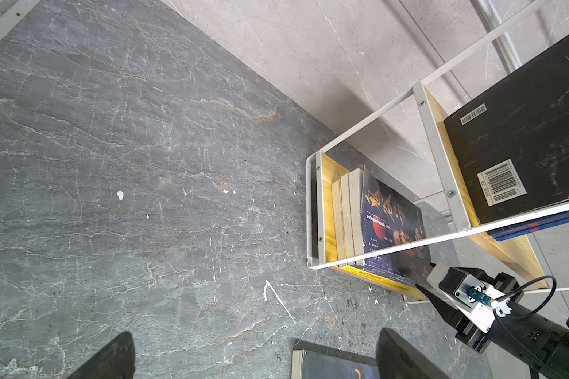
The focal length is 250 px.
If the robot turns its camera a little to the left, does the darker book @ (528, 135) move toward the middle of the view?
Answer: No.
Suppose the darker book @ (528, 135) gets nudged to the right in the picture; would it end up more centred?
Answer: No.
